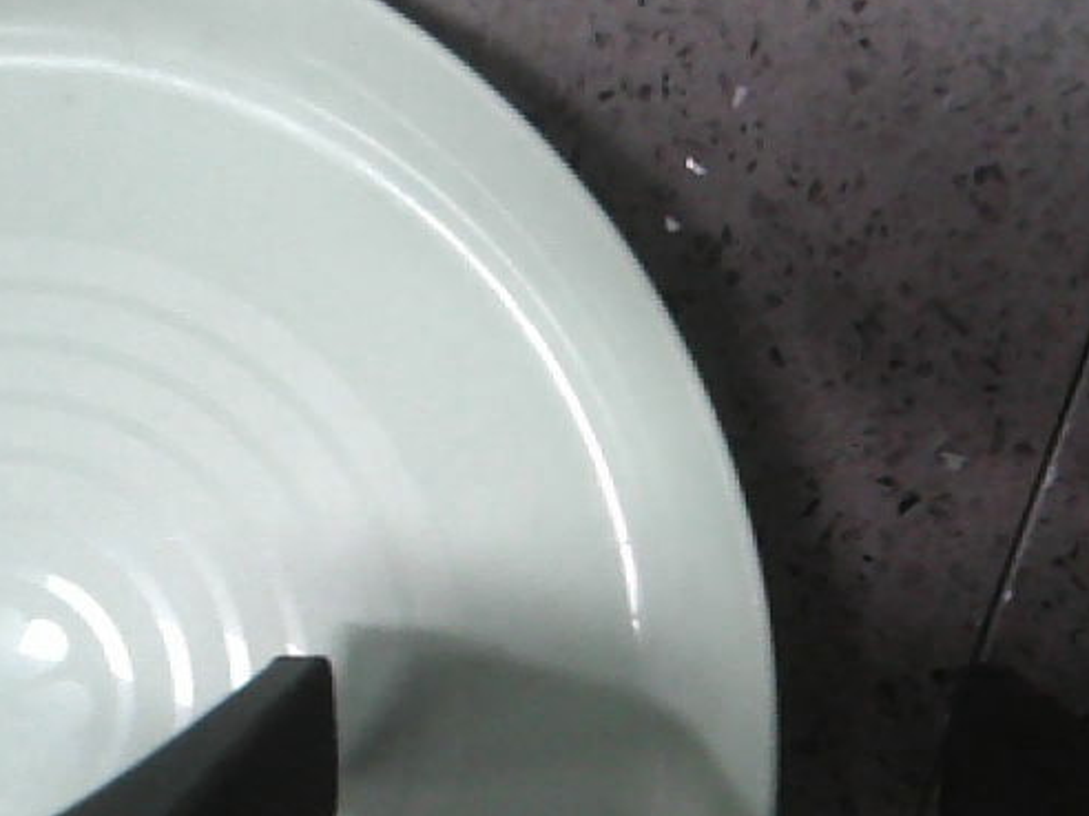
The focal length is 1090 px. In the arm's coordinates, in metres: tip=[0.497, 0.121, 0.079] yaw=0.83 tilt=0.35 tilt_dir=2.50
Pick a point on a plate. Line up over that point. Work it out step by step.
Plate: pixel (313, 374)
Where the gripper would land: (657, 697)
Gap right in the picture: about -0.047 m
Gap up in the picture: about 0.041 m
Picture right, in the arm's axes = (cos(yaw), sin(yaw)) = (cos(0.83), sin(0.83)) = (0.675, 0.738)
Picture up, in the arm's axes = (-sin(yaw), cos(yaw)) = (-0.738, 0.675)
Move = gap right * picture right + gap up * picture up = -0.047 * (0.675, 0.738) + 0.041 * (-0.738, 0.675) = (-0.062, -0.007) m
New position = tip + move = (0.497, 0.121) + (-0.062, -0.007) = (0.435, 0.114) m
Distance to move = sqrt((-0.062)^2 + (-0.007)^2) = 0.062 m
Lined up already (within 0.02 m)? 0.062 >= 0.02, so no
